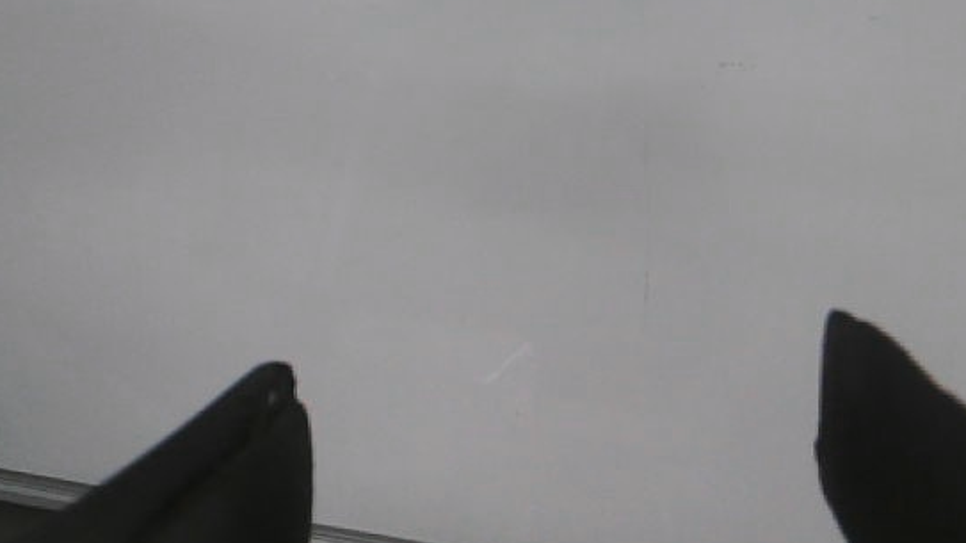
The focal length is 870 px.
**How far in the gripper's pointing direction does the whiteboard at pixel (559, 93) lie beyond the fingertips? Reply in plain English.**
23.5 centimetres.

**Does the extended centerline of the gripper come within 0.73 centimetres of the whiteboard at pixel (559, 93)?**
Nope

